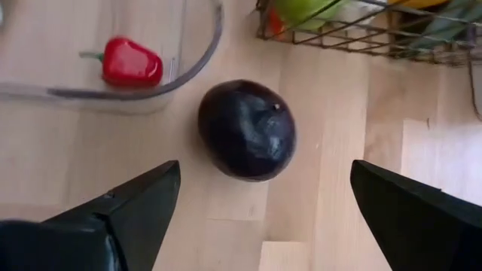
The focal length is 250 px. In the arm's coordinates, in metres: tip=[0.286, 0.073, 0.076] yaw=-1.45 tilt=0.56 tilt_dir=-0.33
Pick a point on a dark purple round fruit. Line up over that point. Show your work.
Dark purple round fruit: at (247, 129)
Going straight down, the gripper lands at: (241, 176)
Error right in the picture ≈ 0.001 m
Error up in the picture ≈ 0.026 m
Picture right, in the arm's axes = (cos(yaw), sin(yaw)) = (cos(-1.45), sin(-1.45)) = (0.121, -0.993)
Picture up, in the arm's axes = (-sin(yaw), cos(yaw)) = (0.993, 0.121)
Move = error right × picture right + error up × picture up = 0.001 × (0.121, -0.993) + 0.026 × (0.993, 0.121) = (0.026, 0.002) m
Goal = tip + move = (0.286, 0.073) + (0.026, 0.002) = (0.312, 0.075) m
Distance to move = √(0.026² + 0.002²) = 0.026 m
Already lined up (within 0.02 m)? 0.026 ≥ 0.02, so no
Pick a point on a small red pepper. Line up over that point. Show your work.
Small red pepper: at (132, 64)
Going straight down, the gripper lands at: (241, 176)
Error right in the picture ≈ -0.066 m
Error up in the picture ≈ 0.068 m
Picture right, in the arm's axes = (cos(yaw), sin(yaw)) = (cos(-1.45), sin(-1.45)) = (0.121, -0.993)
Picture up, in the arm's axes = (-sin(yaw), cos(yaw)) = (0.993, 0.121)
Move = error right × picture right + error up × picture up = -0.066 × (0.121, -0.993) + 0.068 × (0.993, 0.121) = (0.060, 0.074) m
Goal = tip + move = (0.286, 0.073) + (0.060, 0.074) = (0.346, 0.147) m
Distance to move = √(0.060² + 0.074²) = 0.095 m
Already lined up (within 0.02 m)? 0.095 ≥ 0.02, so no
